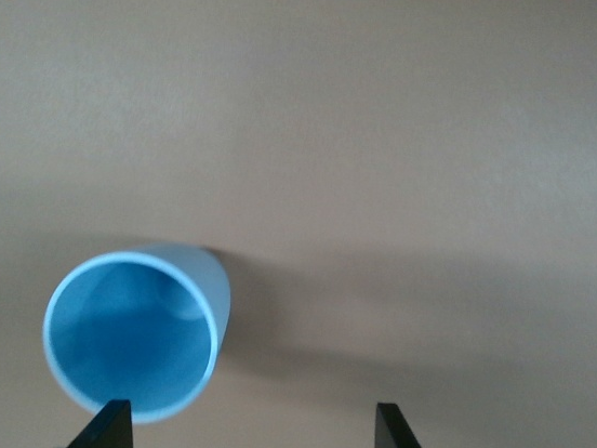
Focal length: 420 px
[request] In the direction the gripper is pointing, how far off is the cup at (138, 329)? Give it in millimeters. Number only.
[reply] 99
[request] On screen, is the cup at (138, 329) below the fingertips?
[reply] no
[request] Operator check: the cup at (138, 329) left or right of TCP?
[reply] left
